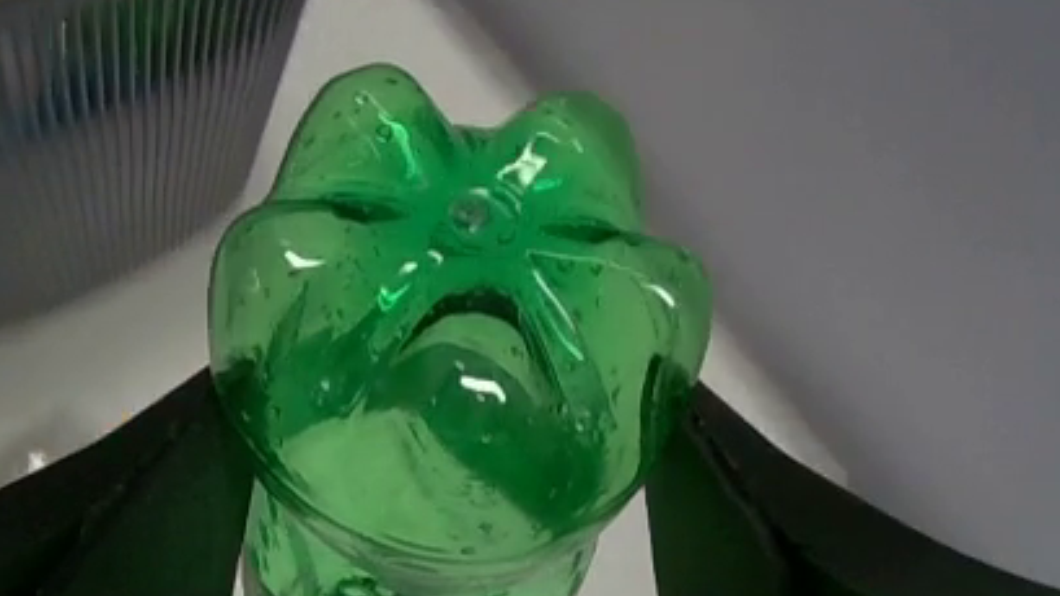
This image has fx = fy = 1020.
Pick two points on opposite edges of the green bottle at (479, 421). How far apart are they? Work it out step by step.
Actual size ≈ 5.3 cm
Opposite edges: (212, 273), (625, 502)
Size in the image = √((625 - 212)² + (502 - 273)²) = 472 px
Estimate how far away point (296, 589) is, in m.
0.129
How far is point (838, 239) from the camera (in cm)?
50.1
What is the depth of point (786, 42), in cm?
46.1
